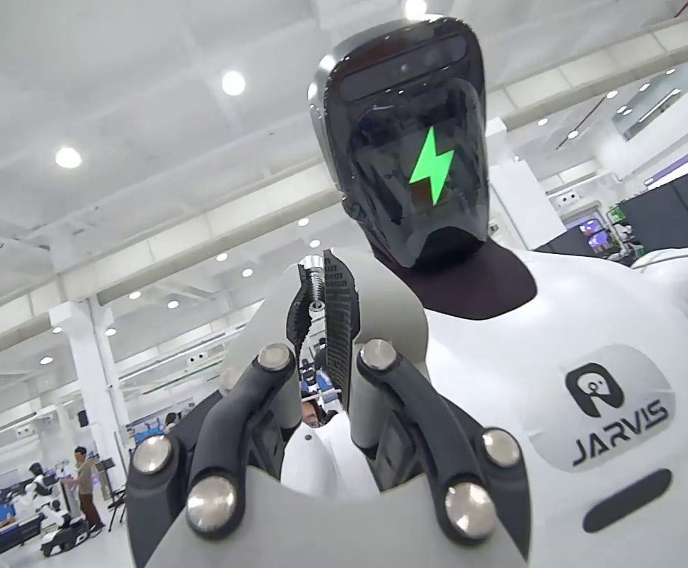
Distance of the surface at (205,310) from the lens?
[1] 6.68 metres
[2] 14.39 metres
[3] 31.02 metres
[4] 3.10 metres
[1]
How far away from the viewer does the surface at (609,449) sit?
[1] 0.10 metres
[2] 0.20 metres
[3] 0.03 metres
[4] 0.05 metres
[2]
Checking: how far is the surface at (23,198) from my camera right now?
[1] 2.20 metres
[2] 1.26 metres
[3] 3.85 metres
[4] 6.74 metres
[3]
